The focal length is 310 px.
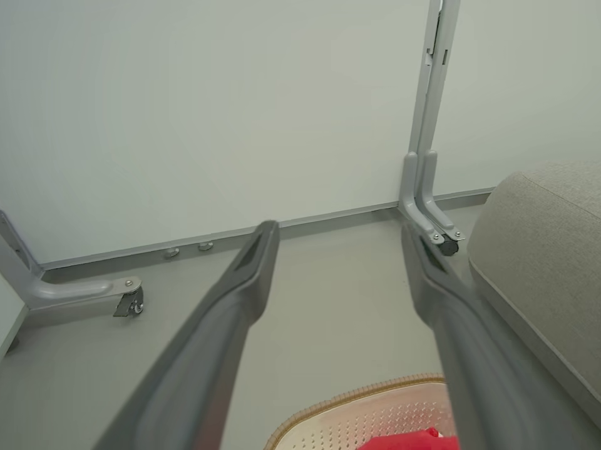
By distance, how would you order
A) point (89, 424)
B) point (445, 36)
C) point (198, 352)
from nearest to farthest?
point (198, 352)
point (89, 424)
point (445, 36)

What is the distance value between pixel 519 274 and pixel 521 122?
615mm

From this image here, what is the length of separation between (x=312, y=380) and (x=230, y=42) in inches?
26.05

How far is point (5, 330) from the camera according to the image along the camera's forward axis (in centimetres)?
57.8

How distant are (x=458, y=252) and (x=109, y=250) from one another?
2.956ft

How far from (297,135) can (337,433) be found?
59.0 cm

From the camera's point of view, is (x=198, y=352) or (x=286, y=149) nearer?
(x=198, y=352)

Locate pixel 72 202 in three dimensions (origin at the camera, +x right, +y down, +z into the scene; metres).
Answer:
(-0.482, -0.048, 0.686)

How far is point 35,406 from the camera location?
0.565 metres

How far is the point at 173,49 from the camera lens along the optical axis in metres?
0.574

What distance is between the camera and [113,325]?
698 mm

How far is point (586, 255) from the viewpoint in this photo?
1.287 feet

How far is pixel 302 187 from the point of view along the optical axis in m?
0.809

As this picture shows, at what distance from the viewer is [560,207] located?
43.8 centimetres

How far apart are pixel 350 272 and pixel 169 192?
1.563 feet

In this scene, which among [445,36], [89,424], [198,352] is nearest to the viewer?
[198,352]

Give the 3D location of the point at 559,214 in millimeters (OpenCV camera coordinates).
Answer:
(409, -16, 435)

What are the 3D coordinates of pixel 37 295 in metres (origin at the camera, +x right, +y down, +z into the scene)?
(-0.508, 0.138, 0.631)

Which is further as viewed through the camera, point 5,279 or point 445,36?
point 445,36

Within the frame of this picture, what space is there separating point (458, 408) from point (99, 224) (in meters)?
0.823

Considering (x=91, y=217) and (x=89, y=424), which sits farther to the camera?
(x=91, y=217)

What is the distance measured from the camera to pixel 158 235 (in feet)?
2.566

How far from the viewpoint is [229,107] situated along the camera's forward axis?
2.153 ft
